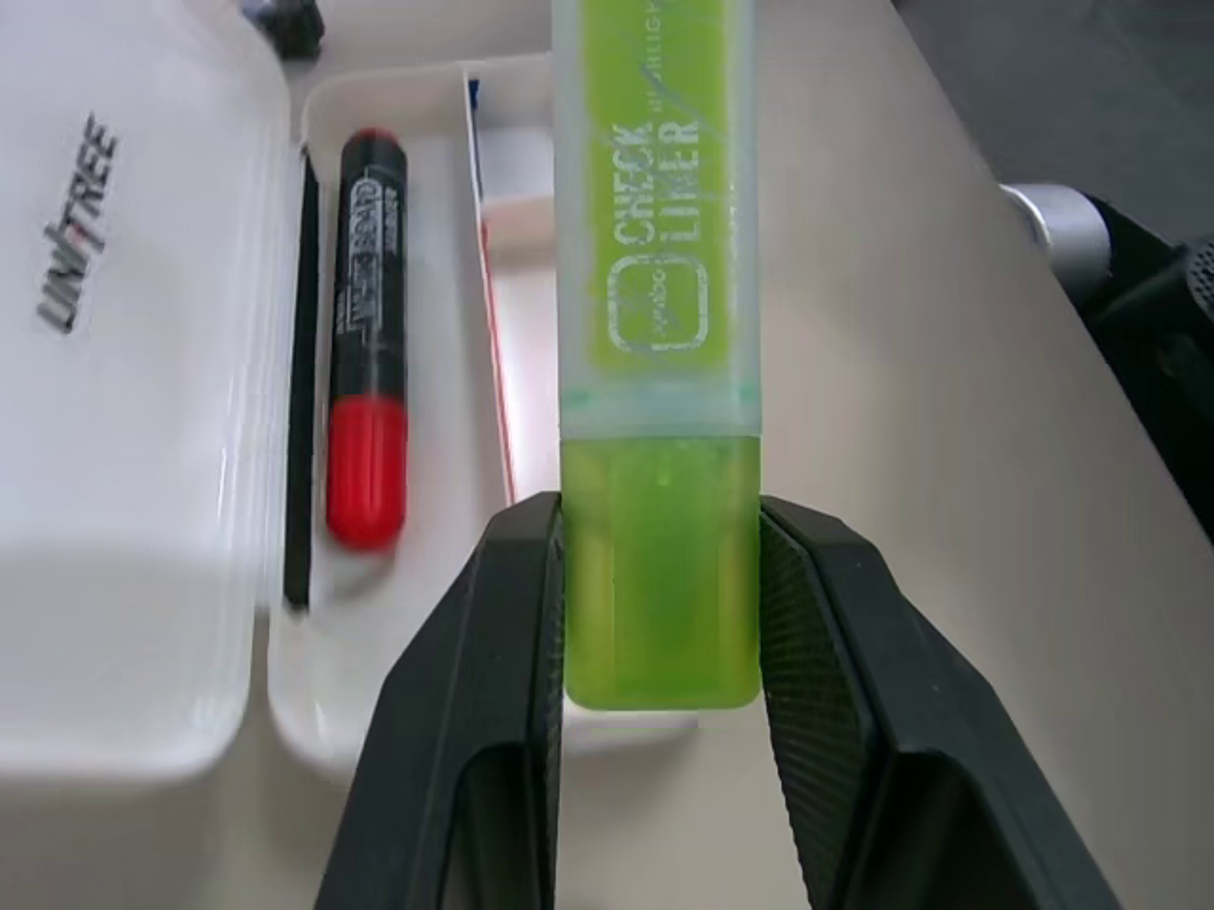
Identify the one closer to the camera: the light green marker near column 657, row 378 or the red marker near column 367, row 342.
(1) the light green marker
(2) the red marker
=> (1)
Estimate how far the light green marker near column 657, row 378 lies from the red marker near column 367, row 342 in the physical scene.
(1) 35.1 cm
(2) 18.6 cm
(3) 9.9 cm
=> (3)
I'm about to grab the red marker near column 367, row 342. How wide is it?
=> 1.6 cm
